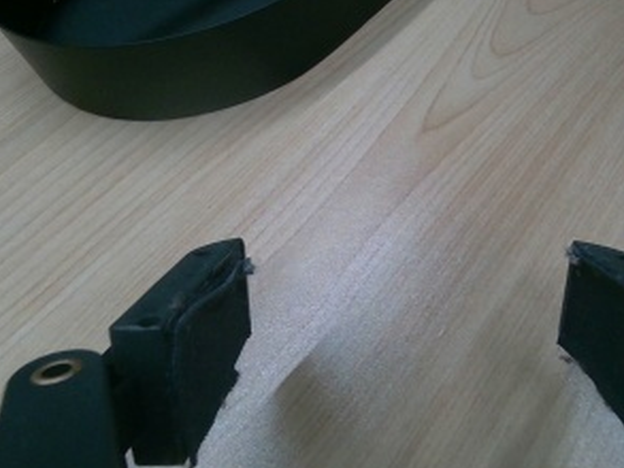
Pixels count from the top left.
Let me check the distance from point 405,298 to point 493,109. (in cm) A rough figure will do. 8
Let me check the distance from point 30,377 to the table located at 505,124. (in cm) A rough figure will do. 14
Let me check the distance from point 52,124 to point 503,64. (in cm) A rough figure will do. 17
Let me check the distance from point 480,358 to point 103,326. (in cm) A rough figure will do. 10
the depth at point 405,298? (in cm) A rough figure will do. 12
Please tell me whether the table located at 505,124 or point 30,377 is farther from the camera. table located at 505,124
